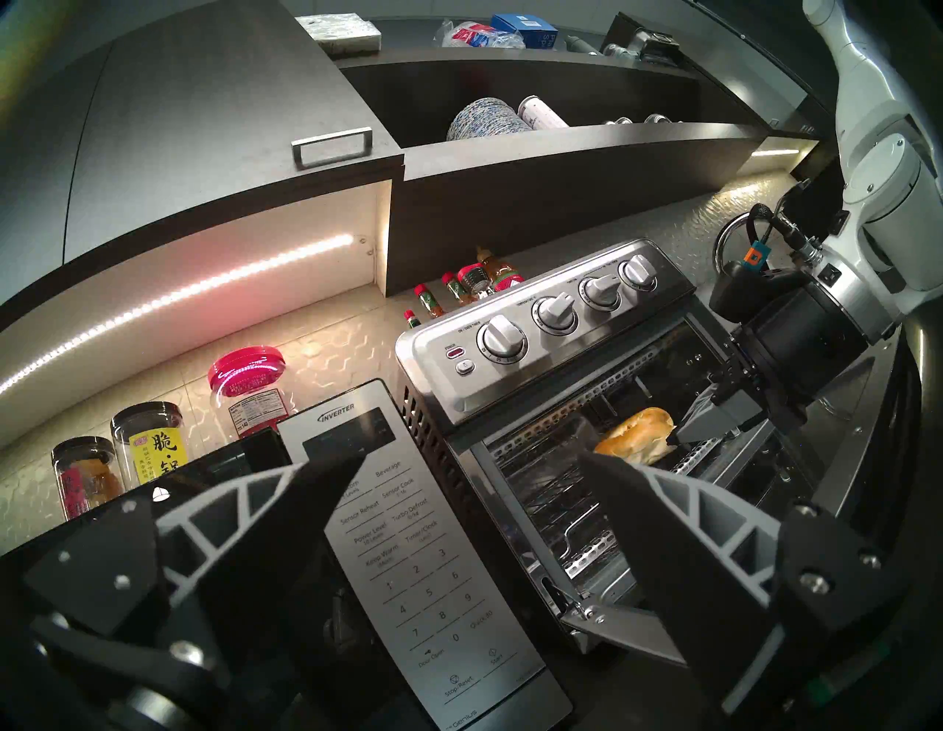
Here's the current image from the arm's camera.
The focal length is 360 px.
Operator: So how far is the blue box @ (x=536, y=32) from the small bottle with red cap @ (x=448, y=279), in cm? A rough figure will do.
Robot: 97
